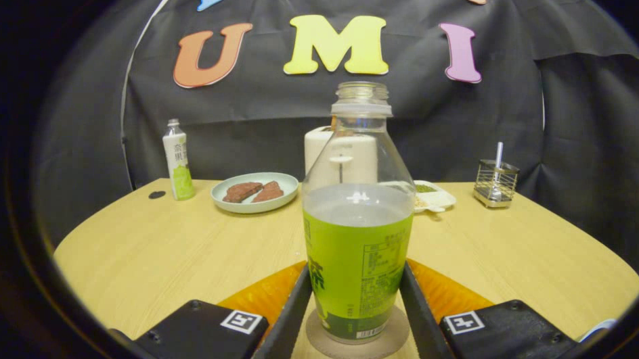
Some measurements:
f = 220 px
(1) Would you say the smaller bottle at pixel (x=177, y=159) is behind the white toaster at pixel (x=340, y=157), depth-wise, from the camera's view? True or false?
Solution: True
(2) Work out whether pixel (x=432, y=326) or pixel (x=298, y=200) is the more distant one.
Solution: Pixel (x=298, y=200)
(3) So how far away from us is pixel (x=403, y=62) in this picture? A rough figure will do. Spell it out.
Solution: Fifty-six centimetres
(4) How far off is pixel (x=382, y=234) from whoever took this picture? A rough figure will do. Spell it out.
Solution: Nine centimetres
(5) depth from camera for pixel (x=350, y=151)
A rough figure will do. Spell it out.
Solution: Ten centimetres
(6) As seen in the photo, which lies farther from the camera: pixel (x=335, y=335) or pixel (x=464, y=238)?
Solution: Pixel (x=464, y=238)
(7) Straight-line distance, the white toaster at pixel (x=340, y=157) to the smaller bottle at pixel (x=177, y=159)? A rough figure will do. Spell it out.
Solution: Forty-seven centimetres
